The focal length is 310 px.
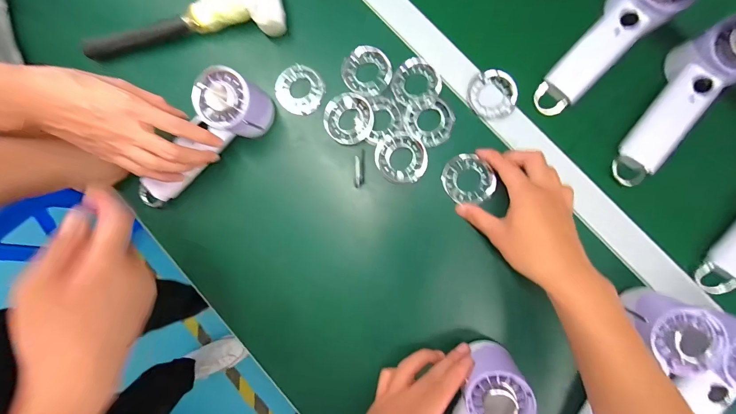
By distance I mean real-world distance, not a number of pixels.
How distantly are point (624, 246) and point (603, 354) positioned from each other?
180 millimetres

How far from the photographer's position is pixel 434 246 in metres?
0.431

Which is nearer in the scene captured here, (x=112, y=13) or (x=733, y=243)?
(x=733, y=243)

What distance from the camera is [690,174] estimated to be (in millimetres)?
378

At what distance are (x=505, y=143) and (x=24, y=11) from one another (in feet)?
2.211

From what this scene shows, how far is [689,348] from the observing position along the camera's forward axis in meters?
0.290

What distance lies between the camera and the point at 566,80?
0.363 meters

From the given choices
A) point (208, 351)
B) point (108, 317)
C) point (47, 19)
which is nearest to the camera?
point (108, 317)

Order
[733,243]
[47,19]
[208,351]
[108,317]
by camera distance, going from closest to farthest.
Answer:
[108,317], [733,243], [47,19], [208,351]

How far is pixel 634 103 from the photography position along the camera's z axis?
1.188ft

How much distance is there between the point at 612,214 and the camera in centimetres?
36.2

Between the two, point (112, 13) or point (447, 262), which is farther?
point (112, 13)

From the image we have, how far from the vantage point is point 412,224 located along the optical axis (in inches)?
17.26

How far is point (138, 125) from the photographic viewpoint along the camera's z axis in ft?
1.000

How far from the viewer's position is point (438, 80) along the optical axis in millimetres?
375

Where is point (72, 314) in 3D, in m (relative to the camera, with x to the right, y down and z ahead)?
(-0.211, 0.077, 0.221)

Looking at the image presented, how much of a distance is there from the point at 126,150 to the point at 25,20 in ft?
1.104

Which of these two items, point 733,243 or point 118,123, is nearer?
point 118,123

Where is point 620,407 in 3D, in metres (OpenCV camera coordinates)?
(0.193, 0.153, 0.237)

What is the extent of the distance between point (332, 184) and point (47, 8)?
1.567 feet

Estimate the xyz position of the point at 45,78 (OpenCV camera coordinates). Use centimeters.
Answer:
(-29.5, -11.8, 28.3)

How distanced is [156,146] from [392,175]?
0.254 metres

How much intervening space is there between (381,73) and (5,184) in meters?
0.390
